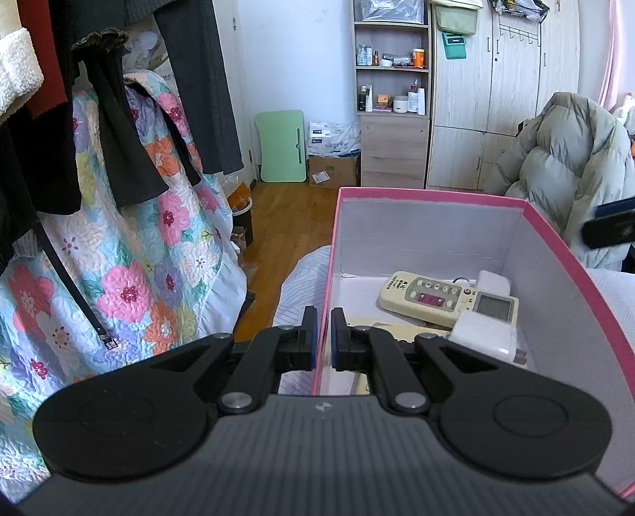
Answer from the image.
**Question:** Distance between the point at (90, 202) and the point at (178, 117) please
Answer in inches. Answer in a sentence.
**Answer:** The point at (90, 202) and the point at (178, 117) sit about 16.2 inches from each other.

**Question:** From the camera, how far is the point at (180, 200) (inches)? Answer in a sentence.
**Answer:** The point at (180, 200) is at a depth of 34.6 inches.

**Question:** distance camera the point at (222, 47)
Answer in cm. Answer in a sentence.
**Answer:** The camera is separated from the point at (222, 47) by 158.5 centimeters.

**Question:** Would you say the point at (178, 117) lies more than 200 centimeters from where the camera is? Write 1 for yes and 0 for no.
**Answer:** 0

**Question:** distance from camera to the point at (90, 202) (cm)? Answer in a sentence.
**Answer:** The point at (90, 202) has a depth from the camera of 46.5 centimeters.

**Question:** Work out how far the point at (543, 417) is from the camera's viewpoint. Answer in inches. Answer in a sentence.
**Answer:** Along the camera's viewing axis, the point at (543, 417) is 1.7 inches out.

